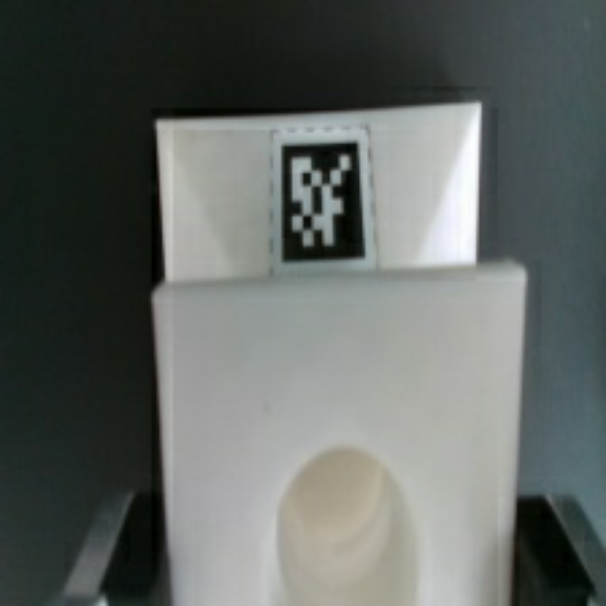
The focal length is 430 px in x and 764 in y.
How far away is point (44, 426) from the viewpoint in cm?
13.2

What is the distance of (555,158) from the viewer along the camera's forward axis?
127 millimetres

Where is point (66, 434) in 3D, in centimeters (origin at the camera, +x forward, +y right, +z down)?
(13.2, -7.4, 2.4)

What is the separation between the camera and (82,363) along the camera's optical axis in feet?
0.426

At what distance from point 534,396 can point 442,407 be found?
6.8cm

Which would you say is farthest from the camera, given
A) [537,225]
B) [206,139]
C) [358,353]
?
[537,225]

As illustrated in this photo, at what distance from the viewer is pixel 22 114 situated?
121 millimetres

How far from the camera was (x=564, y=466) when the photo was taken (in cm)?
13.8

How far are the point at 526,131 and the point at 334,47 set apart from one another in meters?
0.058

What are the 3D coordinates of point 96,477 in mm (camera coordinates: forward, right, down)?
(134, -66, 32)

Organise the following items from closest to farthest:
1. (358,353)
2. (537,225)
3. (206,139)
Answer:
(358,353) → (206,139) → (537,225)

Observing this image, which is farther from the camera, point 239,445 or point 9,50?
point 9,50

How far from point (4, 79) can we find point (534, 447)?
0.558 ft

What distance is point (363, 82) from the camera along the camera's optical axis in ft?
0.402

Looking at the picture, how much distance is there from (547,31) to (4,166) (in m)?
0.157

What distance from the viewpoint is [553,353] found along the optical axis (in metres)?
0.134

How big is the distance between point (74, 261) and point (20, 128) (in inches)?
0.99

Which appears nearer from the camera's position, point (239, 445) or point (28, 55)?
point (239, 445)

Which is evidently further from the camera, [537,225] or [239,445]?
[537,225]

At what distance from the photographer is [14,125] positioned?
12.1 cm

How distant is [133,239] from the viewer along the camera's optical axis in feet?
0.413

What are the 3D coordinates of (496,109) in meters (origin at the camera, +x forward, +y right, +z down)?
(0.125, 0.055, -0.031)
